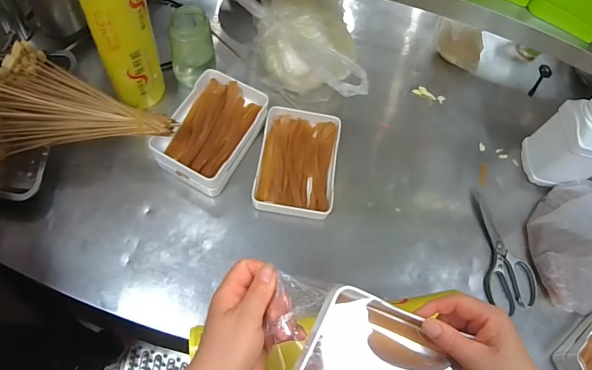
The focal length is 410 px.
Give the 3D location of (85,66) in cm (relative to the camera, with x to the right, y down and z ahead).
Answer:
(-45.9, -24.4, 76.9)

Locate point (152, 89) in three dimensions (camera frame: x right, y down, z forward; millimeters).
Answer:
(-239, -153, 629)

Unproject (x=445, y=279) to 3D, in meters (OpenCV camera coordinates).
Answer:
(0.230, 0.150, 0.593)

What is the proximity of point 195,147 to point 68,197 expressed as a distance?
0.234m

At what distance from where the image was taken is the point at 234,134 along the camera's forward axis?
1.962 ft

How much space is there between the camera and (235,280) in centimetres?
35.6

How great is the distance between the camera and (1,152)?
554mm

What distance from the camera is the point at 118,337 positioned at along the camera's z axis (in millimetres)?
1129

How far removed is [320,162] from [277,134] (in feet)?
0.263

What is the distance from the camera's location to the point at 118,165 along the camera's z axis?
2.033 ft

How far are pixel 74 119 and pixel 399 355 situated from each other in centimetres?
51.9

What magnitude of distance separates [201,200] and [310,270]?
192 millimetres

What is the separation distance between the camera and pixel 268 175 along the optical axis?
0.620 m

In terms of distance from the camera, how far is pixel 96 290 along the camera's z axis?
0.532 metres

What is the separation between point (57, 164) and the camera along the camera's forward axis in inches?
23.51

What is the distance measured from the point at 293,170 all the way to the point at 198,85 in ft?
0.661

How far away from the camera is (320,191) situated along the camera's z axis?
0.632 metres
